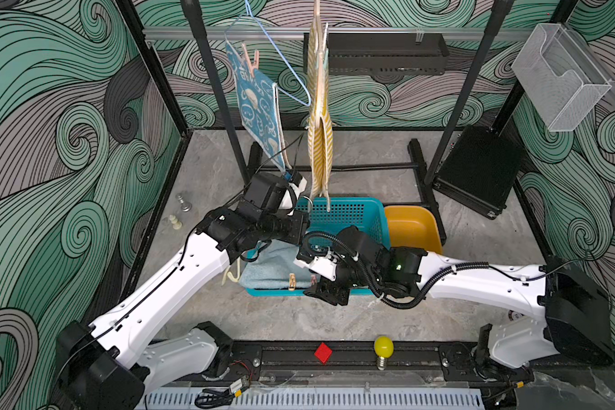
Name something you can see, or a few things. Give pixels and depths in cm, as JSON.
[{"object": "silver chess pawn", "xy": [186, 207], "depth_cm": 100.4}]
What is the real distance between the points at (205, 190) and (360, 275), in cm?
64.3
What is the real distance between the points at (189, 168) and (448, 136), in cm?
83.6
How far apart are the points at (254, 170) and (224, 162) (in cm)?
13.7
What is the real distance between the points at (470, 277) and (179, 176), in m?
0.94
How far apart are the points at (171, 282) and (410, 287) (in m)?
0.37
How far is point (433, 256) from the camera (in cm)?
55.5
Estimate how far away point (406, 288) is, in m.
0.56
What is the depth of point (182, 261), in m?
0.47
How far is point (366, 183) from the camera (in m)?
1.08
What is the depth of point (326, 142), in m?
0.63
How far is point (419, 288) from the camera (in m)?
0.54
